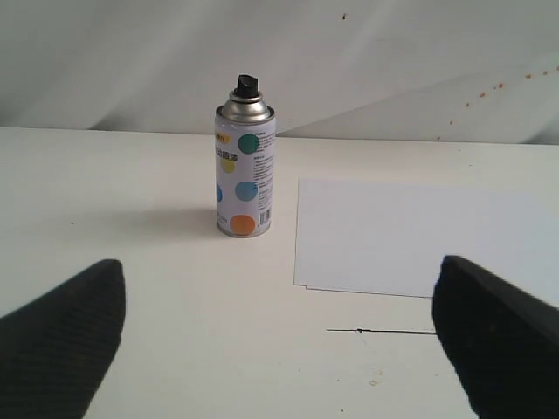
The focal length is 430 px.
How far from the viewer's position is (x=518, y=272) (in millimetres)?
431

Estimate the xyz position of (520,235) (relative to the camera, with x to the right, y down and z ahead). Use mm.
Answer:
(273, 51, 489)

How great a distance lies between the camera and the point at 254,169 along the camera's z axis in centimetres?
42.4

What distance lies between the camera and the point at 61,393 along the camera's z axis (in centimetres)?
7.9

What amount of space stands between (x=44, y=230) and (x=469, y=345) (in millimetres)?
462

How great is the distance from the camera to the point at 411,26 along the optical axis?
61.3 cm

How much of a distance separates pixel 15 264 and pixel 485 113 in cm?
67.0

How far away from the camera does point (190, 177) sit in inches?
22.48

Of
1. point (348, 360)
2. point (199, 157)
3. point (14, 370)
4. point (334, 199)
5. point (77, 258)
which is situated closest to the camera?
point (14, 370)

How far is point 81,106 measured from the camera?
0.67 m

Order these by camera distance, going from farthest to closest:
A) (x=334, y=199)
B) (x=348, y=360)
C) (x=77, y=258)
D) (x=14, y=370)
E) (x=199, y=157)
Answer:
(x=199, y=157)
(x=334, y=199)
(x=77, y=258)
(x=348, y=360)
(x=14, y=370)

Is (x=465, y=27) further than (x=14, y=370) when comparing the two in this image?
Yes

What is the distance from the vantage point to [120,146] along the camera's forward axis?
64.5cm

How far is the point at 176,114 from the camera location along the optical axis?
67.7 cm

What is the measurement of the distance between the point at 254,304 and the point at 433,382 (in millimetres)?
153

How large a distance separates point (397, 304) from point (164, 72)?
0.47 metres

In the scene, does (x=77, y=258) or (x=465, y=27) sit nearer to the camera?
(x=77, y=258)

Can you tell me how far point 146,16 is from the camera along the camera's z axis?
1.951 feet

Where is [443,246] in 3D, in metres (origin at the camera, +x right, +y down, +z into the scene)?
(0.177, 0.060, 0.463)

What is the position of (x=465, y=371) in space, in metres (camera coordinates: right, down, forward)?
(0.041, 0.039, 0.095)

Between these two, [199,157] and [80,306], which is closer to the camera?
[80,306]

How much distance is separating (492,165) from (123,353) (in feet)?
1.84

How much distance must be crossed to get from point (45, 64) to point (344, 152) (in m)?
0.46
